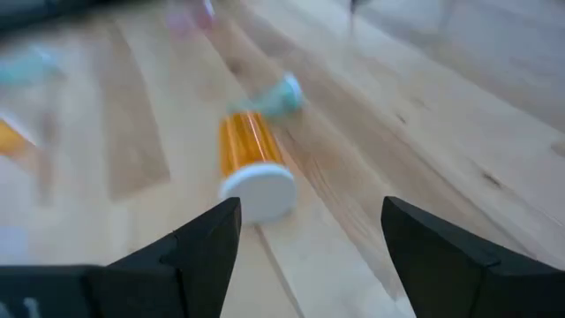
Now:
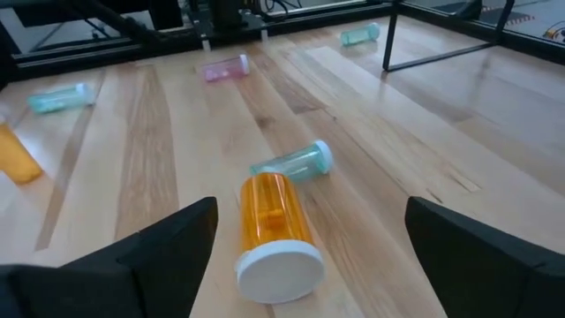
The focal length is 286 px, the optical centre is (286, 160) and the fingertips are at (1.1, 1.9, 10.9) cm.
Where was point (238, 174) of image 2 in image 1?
[215, 116]
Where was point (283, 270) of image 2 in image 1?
[261, 190]
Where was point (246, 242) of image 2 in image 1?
[225, 169]
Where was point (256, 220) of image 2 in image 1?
[233, 151]
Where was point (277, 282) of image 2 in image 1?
[258, 201]
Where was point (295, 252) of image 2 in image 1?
[268, 174]
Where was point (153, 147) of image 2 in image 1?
[129, 103]
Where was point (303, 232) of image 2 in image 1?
[275, 157]
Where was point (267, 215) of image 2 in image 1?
[242, 146]
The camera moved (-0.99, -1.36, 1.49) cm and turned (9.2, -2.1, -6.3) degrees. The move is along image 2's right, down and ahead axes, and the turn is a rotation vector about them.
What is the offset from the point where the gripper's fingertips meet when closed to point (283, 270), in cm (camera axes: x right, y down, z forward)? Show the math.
Same point in image 1: (261, 190)
Lens distortion: small
With the camera's turn undone = (261, 190) rotated by (-9.2, 2.1, 6.3) degrees = (265, 235)
Parallax in y = 235 - 270 = -35 px
Pixels from centre = 235 - 160 = 75 px
Depth = (focal length * move down - pixels from centre * move ahead) / parallax = (286 * (-1.36) - 75 * 1.49) / (-35) = (-388.96 - 111.75) / (-35) = -500.71 / (-35) = 14.3 cm
Right of the camera = (x - centre x) * depth / focal length = (283 - 286) * 14.3 / 286 = -0.2 cm
Down from the camera = (y - centre y) * depth / focal length = (270 - 160) * 14.3 / 286 = 5.5 cm
Offset = (right, down, depth) - fingertips = (-0.2, 5.5, 14.3) - (1.1, 1.9, 10.9) = (-1.3, 3.6, 3.4) cm
Is that point where the fingertips would close? no
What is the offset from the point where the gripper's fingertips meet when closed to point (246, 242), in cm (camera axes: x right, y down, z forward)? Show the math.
Same point in image 1: (225, 169)
Lens distortion: small
With the camera's turn undone = (225, 169) rotated by (-9.2, 2.1, 6.3) degrees = (232, 209)
Parallax in y = 209 - 242 = -33 px
Pixels from centre = 209 - 160 = 49 px
Depth = (focal length * move down - pixels from centre * move ahead) / parallax = (286 * (-1.36) - 49 * 1.49) / (-33) = (-388.96 - 73.01) / (-33) = -461.97 / (-33) = 14.0 cm
Right of the camera = (x - centre x) * depth / focal length = (246 - 286) * 14.0 / 286 = -2.0 cm
Down from the camera = (y - centre y) * depth / focal length = (242 - 160) * 14.0 / 286 = 4.0 cm
Offset = (right, down, depth) - fingertips = (-2.0, 4.0, 14.0) - (1.1, 1.9, 10.9) = (-3.1, 2.1, 3.1) cm
Is that point where the fingertips would close? no
